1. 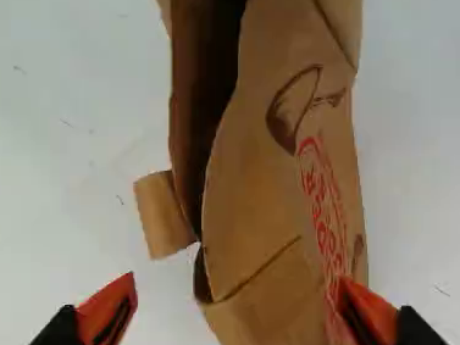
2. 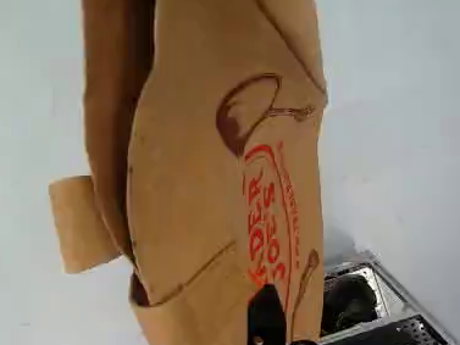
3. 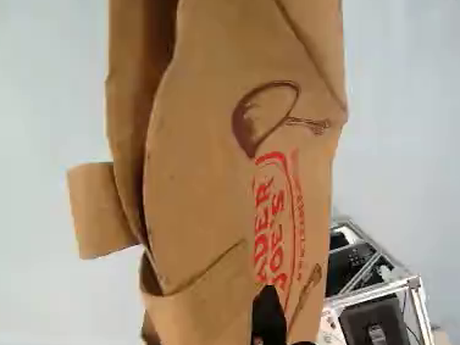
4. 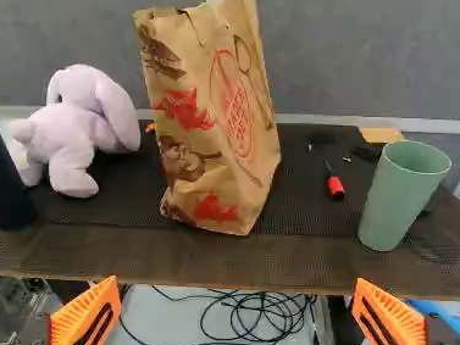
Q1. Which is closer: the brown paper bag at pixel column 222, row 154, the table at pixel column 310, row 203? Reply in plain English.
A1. Of the table at pixel column 310, row 203 and the brown paper bag at pixel column 222, row 154, the one nearer the lens is the brown paper bag.

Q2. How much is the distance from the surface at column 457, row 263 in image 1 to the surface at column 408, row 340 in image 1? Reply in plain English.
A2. From the surface at column 457, row 263 in image 1 to the surface at column 408, row 340 in image 1 it is 33 cm.

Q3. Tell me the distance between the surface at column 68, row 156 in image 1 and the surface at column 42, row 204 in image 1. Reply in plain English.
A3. The estimated distance from the surface at column 42, row 204 in image 1 to the surface at column 68, row 156 in image 1 is 8 cm.

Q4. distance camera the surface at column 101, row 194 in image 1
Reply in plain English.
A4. Measured from the camera, the surface at column 101, row 194 in image 1 is 39 cm away.

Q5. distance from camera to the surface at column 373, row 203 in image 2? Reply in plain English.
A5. The estimated depth of the surface at column 373, row 203 in image 2 from the camera is 73 cm.

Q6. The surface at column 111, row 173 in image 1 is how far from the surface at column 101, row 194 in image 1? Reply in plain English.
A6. The direct distance between the surface at column 101, row 194 in image 1 and the surface at column 111, row 173 in image 1 works out to 3 cm.

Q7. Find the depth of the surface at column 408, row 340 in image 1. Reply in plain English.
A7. The range from the camera to the surface at column 408, row 340 in image 1 is 11 cm.

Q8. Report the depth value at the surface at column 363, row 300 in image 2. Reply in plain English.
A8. The camera's distance to the surface at column 363, row 300 in image 2 comes out to 65 cm.

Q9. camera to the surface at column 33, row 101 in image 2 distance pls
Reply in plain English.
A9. The distance between the lens and the surface at column 33, row 101 in image 2 is 76 cm.

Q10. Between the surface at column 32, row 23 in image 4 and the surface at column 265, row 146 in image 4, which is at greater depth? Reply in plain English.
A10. Between the surface at column 32, row 23 in image 4 and the surface at column 265, row 146 in image 4, the object deeper in the scene is the surface at column 32, row 23 in image 4.

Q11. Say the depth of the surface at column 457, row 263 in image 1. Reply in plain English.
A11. Relative to the camera, the surface at column 457, row 263 in image 1 sits at a depth of 35 cm.

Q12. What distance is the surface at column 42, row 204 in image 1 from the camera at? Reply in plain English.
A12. The distance from the camera to the surface at column 42, row 204 in image 1 is 40 cm.

